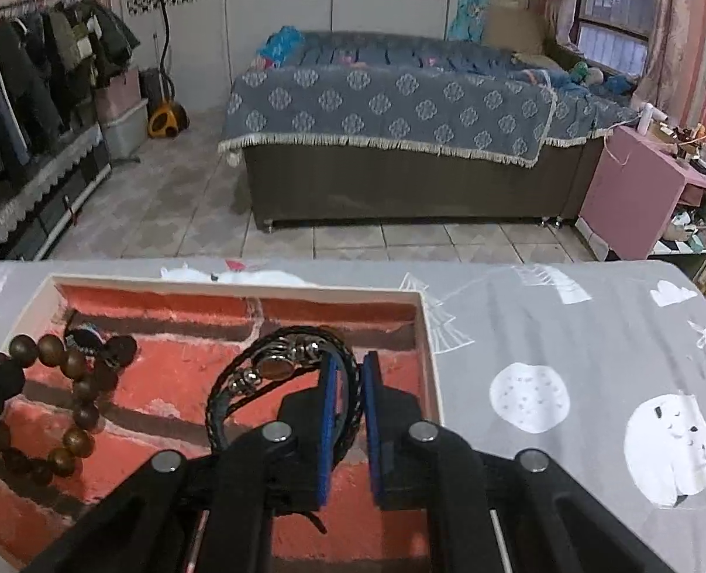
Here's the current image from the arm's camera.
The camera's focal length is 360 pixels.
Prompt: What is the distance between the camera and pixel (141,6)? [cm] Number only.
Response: 205.0

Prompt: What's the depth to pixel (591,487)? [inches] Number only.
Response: 6.5

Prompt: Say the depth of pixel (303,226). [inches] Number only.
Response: 64.3

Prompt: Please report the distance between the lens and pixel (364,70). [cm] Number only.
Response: 112.5

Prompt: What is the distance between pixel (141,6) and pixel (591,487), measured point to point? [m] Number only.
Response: 3.803

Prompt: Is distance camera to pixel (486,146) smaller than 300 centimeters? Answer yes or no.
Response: Yes

